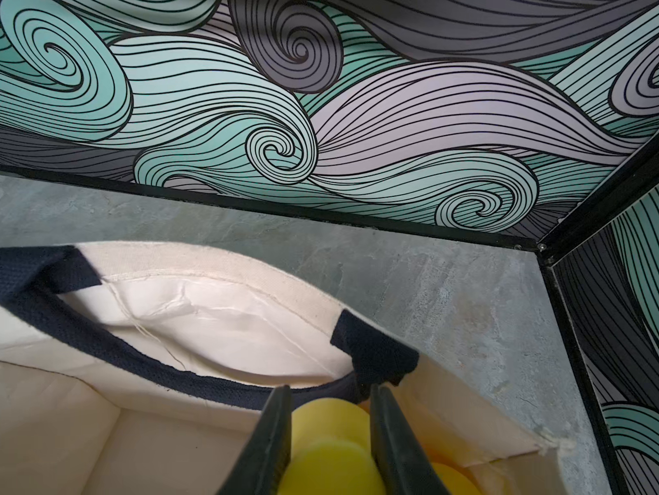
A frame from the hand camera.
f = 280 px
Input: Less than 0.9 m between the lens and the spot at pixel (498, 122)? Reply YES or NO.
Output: YES
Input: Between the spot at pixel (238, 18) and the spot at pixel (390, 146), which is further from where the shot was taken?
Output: the spot at pixel (390, 146)
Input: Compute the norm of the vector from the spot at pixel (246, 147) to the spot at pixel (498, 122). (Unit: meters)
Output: approx. 0.355 m
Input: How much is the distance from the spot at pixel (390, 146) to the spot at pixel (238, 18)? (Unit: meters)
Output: approx. 0.237 m
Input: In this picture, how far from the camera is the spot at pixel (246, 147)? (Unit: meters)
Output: approx. 0.435 m
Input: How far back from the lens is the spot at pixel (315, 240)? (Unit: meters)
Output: approx. 0.449 m
